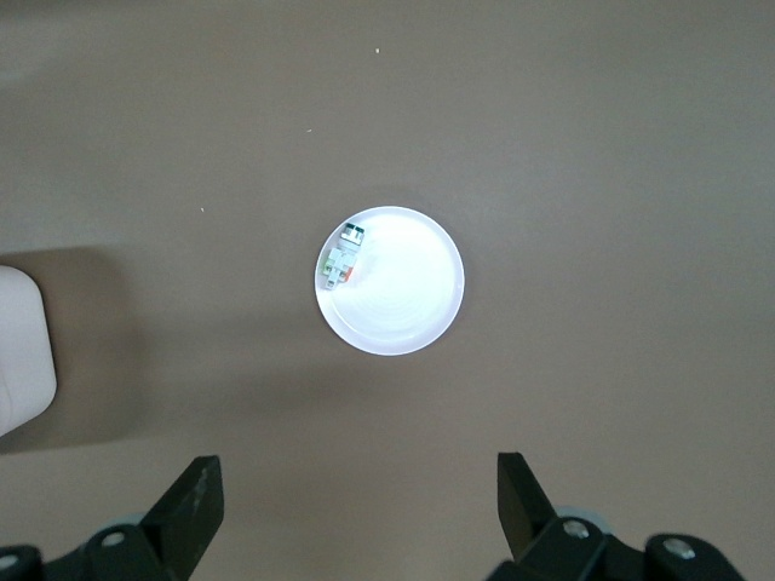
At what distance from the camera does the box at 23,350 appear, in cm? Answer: 54.3
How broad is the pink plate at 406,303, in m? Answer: 0.185
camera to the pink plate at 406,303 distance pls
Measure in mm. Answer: 597
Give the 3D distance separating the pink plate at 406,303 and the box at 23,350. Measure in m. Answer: 0.456
